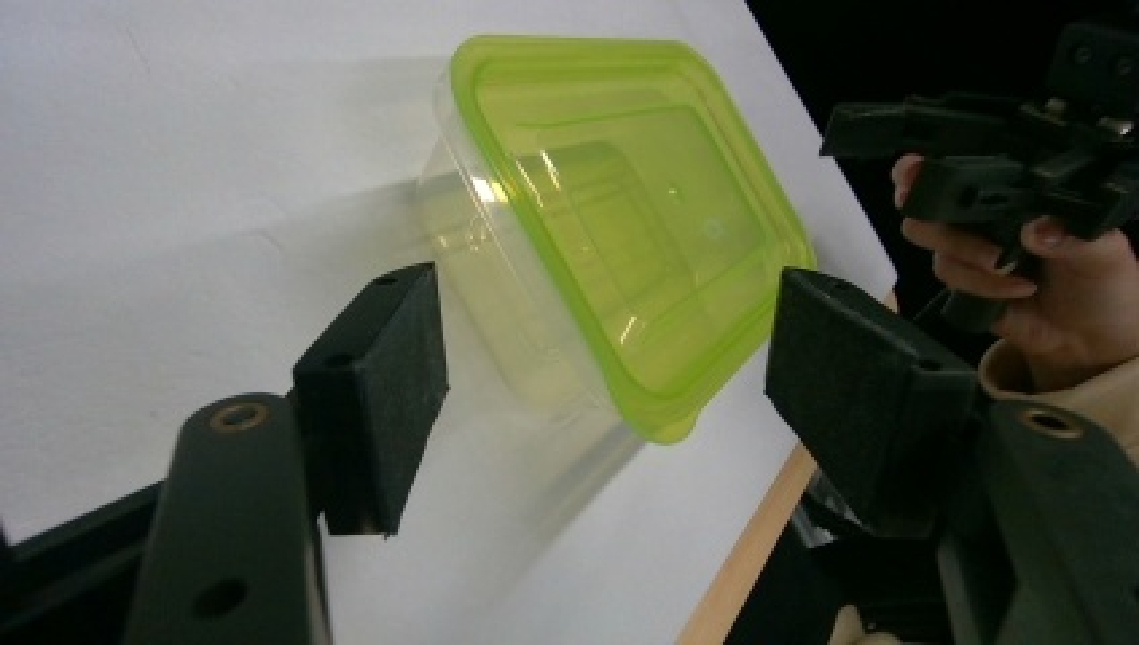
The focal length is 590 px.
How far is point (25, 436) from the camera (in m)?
0.10
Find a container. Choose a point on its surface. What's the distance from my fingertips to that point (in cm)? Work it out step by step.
Where the fingertips would meet: pixel (595, 297), depth ≈ 10.8 cm
Container: pixel (646, 315), depth ≈ 15.8 cm
Ahead = object depth − fingertip depth = 15.8 − 10.8 = 5.0 cm
Right of the fingertips ≈ 1.6 cm
Down from the fingertips ≈ 0.3 cm
Straight-line distance = √(ahead² + right² + down²) = √(5.0² + 1.6² + 0.3²) = 5.3 cm
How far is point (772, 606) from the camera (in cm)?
37.6
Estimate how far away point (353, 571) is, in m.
0.13
